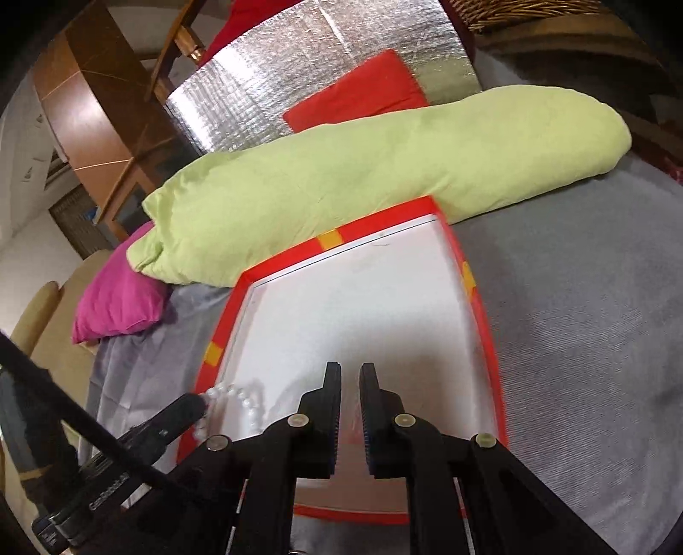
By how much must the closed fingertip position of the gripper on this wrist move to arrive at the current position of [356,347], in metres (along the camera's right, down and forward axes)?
(0.007, 0.000, 0.071)

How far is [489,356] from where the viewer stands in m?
0.126

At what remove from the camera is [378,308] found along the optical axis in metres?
0.215

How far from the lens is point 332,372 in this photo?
0.114 m

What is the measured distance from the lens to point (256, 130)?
0.729 m

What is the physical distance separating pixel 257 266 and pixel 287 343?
0.139 metres

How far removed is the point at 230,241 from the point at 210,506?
336 mm

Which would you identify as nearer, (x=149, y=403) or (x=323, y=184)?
(x=323, y=184)

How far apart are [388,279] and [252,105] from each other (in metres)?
0.842

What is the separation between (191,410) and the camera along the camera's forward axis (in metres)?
0.141

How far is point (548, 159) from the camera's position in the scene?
0.179m

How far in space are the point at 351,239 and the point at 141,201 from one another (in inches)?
36.09

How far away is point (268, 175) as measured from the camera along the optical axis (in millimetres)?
287

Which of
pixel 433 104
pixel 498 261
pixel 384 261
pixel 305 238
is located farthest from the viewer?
pixel 433 104

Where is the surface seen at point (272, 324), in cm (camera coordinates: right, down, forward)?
(-8.1, 2.6, 27.7)

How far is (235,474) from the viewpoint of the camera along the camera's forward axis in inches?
2.45

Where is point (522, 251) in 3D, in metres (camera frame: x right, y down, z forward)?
(0.152, -0.043, 0.186)

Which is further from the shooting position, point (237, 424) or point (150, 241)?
point (150, 241)

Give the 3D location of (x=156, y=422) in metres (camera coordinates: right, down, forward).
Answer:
(-0.117, 0.075, 0.117)

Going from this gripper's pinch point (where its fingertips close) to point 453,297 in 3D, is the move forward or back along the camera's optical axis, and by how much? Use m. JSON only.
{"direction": "forward", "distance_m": 0.056}

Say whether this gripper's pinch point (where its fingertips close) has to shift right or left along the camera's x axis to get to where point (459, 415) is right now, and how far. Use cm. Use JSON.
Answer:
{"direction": "right", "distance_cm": 6.4}

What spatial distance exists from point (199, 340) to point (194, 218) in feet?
0.605

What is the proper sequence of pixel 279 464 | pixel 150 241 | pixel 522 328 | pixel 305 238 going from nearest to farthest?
pixel 279 464 < pixel 522 328 < pixel 305 238 < pixel 150 241

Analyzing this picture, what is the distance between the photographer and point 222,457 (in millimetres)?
62

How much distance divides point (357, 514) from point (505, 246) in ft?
0.751

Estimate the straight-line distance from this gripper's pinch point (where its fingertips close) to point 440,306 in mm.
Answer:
95

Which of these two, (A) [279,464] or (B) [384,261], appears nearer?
(A) [279,464]
